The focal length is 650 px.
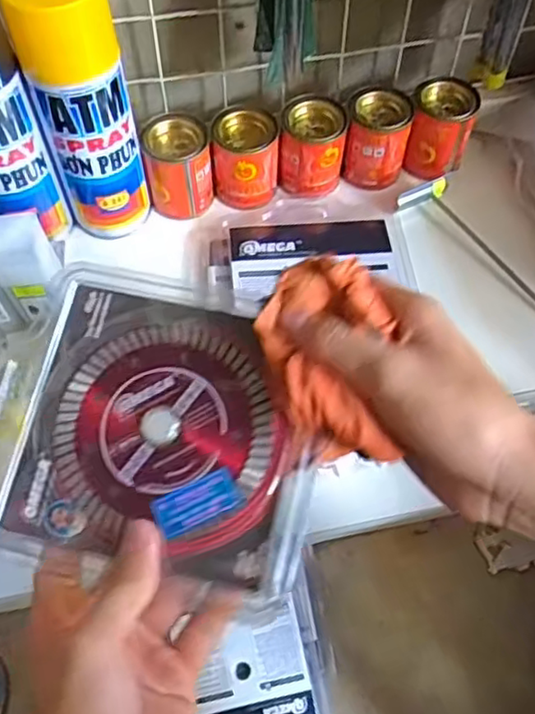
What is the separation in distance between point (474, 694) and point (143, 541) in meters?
0.580

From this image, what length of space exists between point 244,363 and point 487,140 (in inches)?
15.84

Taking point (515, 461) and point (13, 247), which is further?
point (13, 247)

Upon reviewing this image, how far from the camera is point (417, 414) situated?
0.284 meters

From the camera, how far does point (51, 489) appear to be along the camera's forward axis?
318 millimetres

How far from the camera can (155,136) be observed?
0.529m

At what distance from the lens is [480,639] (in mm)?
740

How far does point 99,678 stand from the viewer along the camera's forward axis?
0.253m

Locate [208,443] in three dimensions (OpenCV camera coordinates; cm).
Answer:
(-2.9, 4.3, 32.1)

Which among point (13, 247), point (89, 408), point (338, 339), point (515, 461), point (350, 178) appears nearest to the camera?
point (515, 461)

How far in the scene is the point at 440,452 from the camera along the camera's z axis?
28.7 centimetres

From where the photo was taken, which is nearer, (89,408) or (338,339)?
(338,339)

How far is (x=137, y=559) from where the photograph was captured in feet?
0.959

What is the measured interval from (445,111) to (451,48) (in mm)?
80

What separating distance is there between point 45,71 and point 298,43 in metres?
0.178

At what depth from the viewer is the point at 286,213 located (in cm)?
56.2

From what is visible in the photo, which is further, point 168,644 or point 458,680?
point 458,680

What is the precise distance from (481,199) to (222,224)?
24.6 centimetres

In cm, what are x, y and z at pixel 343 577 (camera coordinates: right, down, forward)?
(8.9, 25.8, 76.1)

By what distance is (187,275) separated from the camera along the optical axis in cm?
53.6

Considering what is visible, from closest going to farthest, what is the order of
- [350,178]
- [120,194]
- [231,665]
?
[120,194]
[350,178]
[231,665]

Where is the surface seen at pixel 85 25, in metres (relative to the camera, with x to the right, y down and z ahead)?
(-0.115, -0.209, 0.410)

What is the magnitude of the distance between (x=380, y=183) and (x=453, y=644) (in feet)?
1.678
